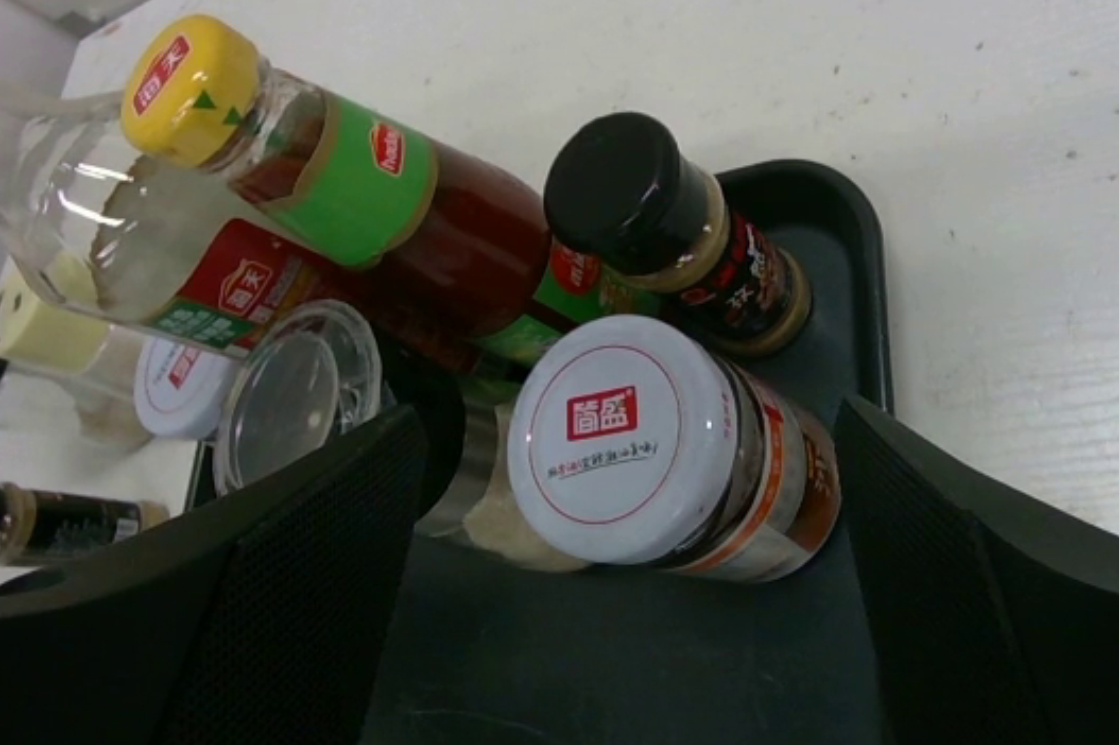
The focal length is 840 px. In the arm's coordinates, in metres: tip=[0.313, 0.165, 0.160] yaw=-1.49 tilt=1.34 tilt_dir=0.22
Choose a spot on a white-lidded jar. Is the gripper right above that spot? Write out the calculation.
White-lidded jar: pixel (655, 453)
Where the gripper would land: (876, 534)
Error right in the image ≈ -0.022 m
Error up in the image ≈ 0.007 m
Image right, in the arm's axes = (cos(yaw), sin(yaw)) = (cos(-1.49), sin(-1.49)) = (0.081, -0.997)
Image up, in the arm's axes = (-sin(yaw), cos(yaw)) = (0.997, 0.081)
Move = error right · image right + error up · image up = -0.022 · (0.081, -0.997) + 0.007 · (0.997, 0.081) = (0.005, 0.023) m
Target = tip + move = (0.313, 0.165) + (0.005, 0.023) = (0.318, 0.188) m
Length of the move = √(0.005² + 0.023²) = 0.024 m
Lined up (within 0.02 m)? 0.024 ≥ 0.02, so no
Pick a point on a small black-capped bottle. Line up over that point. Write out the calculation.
Small black-capped bottle: pixel (625, 202)
Where the gripper would land: (876, 534)
Error right in the image ≈ -0.022 m
Error up in the image ≈ 0.070 m
Image right, in the arm's axes = (cos(yaw), sin(yaw)) = (cos(-1.49), sin(-1.49)) = (0.081, -0.997)
Image up, in the arm's axes = (-sin(yaw), cos(yaw)) = (0.997, 0.081)
Move = error right · image right + error up · image up = -0.022 · (0.081, -0.997) + 0.070 · (0.997, 0.081) = (0.068, 0.028) m
Target = tip + move = (0.313, 0.165) + (0.068, 0.028) = (0.381, 0.193) m
Length of the move = √(0.068² + 0.028²) = 0.074 m
Lined up before the move (within 0.02 m)? 0.074 ≥ 0.02, so no
